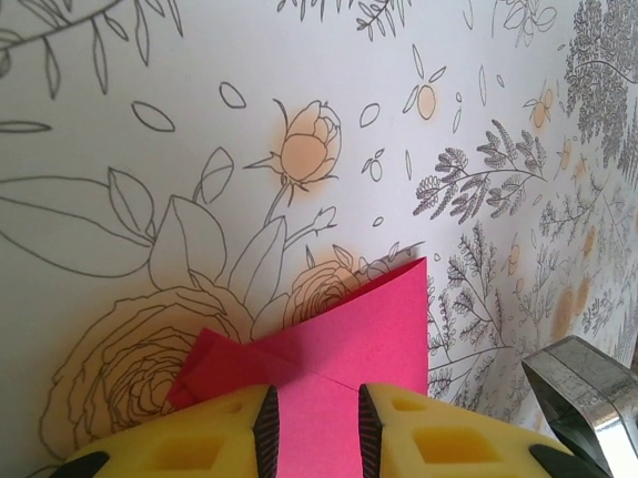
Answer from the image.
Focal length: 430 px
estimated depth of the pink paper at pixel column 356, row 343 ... 11.3 centimeters
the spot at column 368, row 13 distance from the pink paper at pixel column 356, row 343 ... 8.0 centimeters
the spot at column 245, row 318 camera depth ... 8.9 centimeters
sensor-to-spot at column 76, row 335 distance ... 6.5 centimeters
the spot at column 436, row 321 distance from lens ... 14.8 centimeters
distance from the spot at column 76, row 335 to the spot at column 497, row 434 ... 6.7 centimeters
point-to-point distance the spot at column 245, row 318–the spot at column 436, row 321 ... 8.2 centimeters
